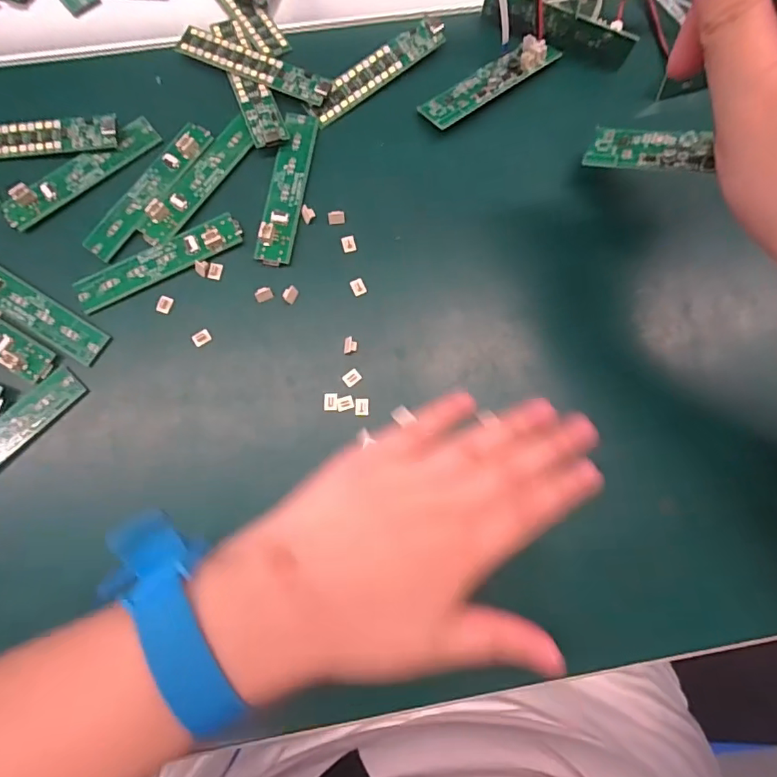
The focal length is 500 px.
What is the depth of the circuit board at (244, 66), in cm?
26.0
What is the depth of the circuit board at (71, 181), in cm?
24.6
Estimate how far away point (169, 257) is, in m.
0.239
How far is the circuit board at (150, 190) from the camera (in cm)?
24.7
